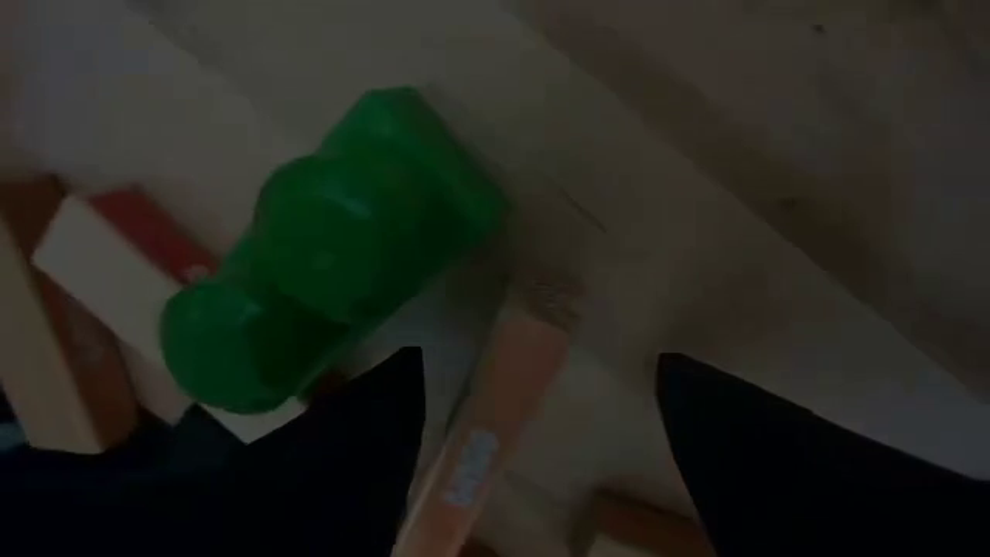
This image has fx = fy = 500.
- Camera frame question: should the TCP go up or down to point at the green brick at (334, 246)?
- Up
- Which way is the green brick at (334, 246), left or right of the gripper jaws?
- Left
